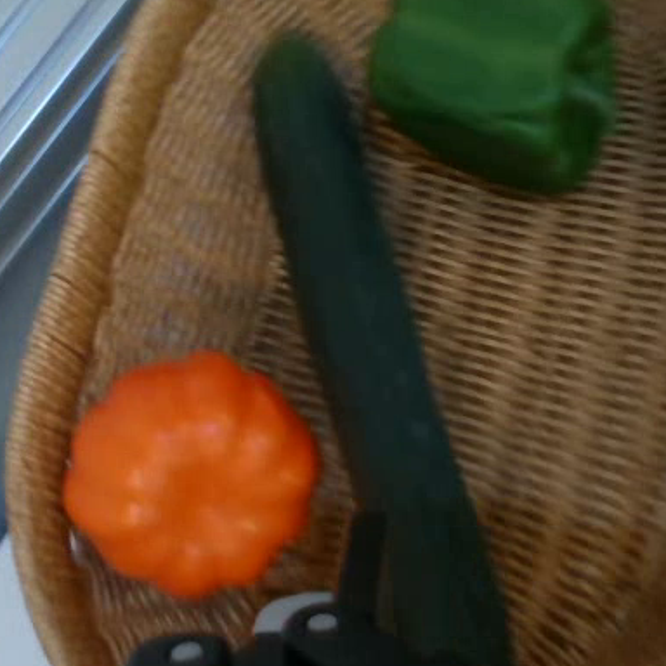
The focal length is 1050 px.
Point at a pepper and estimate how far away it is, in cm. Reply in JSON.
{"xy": [502, 68], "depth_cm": 34.4}
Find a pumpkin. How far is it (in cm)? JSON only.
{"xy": [191, 470], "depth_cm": 33.3}
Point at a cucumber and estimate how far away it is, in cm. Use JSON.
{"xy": [363, 349], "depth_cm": 34.2}
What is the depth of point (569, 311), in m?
0.385
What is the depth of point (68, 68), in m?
0.490
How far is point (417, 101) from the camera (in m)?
0.356
